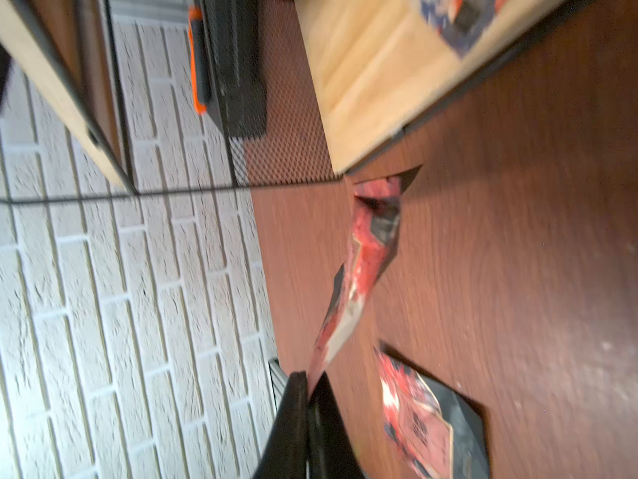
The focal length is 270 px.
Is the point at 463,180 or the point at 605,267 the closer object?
the point at 605,267

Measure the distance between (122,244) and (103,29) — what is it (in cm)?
43.9

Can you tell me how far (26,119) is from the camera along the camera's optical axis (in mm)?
448

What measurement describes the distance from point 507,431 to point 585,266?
0.088 meters

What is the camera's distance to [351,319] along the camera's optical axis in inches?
3.25

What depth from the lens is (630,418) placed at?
0.097 meters

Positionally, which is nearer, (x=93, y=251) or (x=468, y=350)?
(x=468, y=350)

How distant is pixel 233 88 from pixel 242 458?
2.249 ft

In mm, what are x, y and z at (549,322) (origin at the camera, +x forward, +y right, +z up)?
(114, 95, -32)

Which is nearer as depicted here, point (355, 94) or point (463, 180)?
point (463, 180)

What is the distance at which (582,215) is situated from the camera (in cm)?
9.9

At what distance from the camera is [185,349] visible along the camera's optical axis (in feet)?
1.810

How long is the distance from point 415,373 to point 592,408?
95mm

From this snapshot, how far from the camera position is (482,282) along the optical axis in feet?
0.449

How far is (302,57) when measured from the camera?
0.244m

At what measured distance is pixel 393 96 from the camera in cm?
15.1

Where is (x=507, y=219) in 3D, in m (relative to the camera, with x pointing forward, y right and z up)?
(0.122, 0.084, 0.008)
